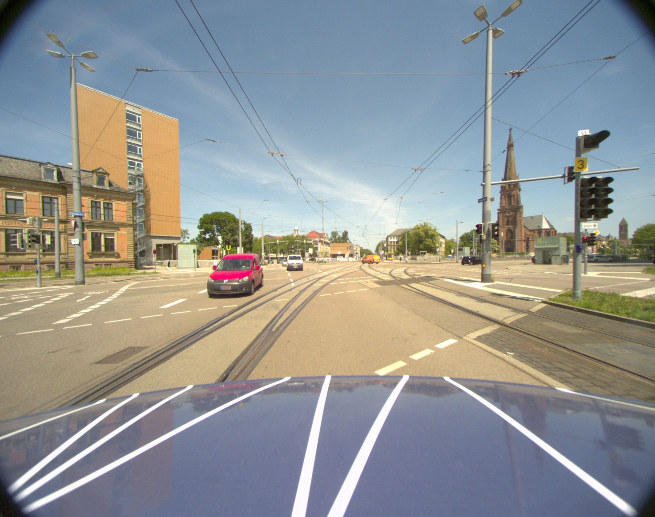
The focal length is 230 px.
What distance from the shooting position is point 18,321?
6.83m

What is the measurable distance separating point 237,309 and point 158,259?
6728 centimetres

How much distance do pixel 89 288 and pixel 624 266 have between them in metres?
48.9

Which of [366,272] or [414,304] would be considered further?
[366,272]

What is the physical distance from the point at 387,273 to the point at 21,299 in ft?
73.6

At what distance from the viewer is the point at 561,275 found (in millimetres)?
19627

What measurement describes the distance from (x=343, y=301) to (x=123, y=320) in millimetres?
6753

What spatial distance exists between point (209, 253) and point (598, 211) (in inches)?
3041

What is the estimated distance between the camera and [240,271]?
11.9 metres

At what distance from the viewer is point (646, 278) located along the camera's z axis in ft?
52.3

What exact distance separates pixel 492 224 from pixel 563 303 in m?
5.74

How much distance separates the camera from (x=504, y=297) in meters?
8.61

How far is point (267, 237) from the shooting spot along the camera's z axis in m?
62.9

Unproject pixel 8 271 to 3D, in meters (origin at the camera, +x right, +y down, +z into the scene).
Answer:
(-35.52, 1.16, 25.52)

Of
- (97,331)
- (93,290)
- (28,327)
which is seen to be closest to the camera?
(97,331)

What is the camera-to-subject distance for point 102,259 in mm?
30235

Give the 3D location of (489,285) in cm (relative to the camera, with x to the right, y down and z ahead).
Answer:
(825, 128, 1182)

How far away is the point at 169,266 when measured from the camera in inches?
1777

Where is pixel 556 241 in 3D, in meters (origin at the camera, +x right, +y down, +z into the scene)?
(33.75, -2.84, 34.15)

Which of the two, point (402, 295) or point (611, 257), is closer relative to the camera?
point (402, 295)

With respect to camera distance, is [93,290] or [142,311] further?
[93,290]

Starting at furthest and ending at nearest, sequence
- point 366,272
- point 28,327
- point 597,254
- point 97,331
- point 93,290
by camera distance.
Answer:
1. point 597,254
2. point 366,272
3. point 93,290
4. point 28,327
5. point 97,331

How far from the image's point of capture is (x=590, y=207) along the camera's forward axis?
597 centimetres
